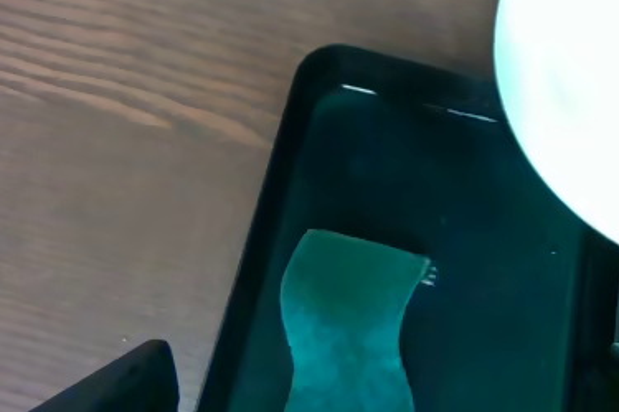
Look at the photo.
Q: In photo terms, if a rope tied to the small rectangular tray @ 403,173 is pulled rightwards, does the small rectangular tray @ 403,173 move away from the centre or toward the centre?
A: away from the centre
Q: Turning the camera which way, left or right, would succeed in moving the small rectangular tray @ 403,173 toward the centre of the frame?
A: right
